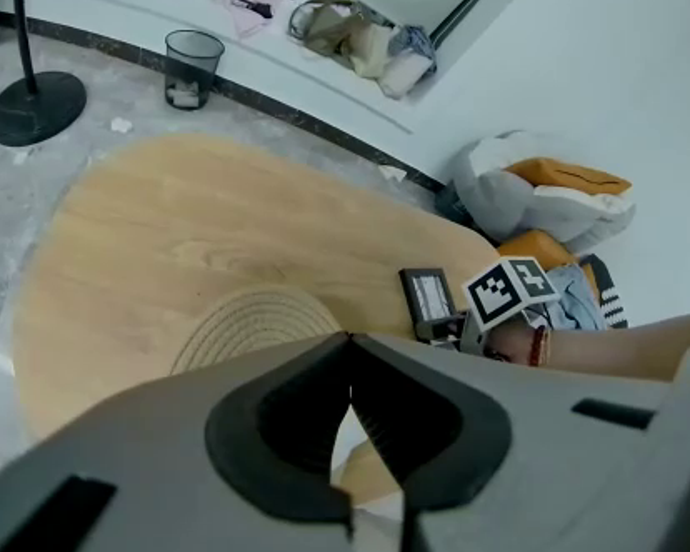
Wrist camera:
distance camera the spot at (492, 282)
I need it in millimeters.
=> 293 millimeters
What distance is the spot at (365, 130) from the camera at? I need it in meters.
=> 1.107 meters
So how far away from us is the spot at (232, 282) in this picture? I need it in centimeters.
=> 29.0 centimeters
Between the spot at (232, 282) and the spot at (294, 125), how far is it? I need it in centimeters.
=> 108.1 centimeters
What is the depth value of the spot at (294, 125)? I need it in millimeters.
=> 1071 millimeters
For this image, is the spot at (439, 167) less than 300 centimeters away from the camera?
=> Yes
